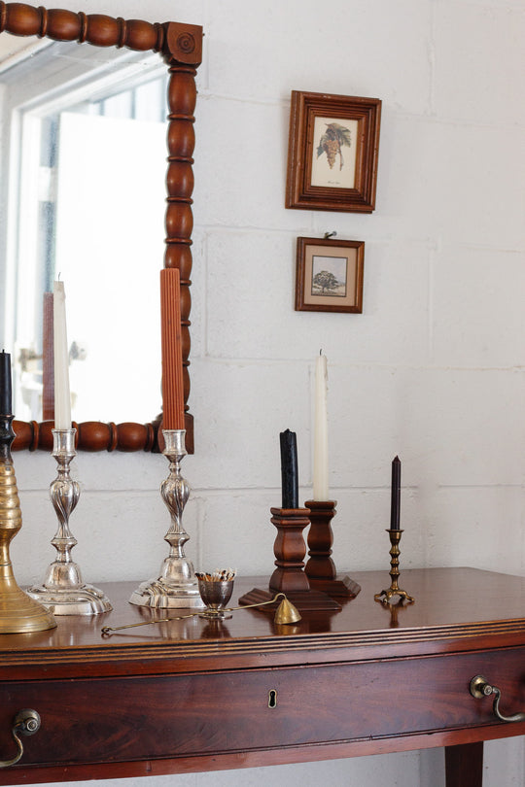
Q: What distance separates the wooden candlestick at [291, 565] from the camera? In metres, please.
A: roughly 1.77 m
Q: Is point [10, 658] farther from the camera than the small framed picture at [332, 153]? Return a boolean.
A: false
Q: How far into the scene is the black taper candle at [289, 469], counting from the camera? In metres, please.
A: roughly 1.76 m
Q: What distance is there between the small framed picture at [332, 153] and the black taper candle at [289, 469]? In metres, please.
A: roughly 0.61 m
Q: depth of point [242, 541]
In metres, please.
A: roughly 2.08 m
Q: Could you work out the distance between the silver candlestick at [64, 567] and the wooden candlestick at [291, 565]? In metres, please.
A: roughly 0.29 m
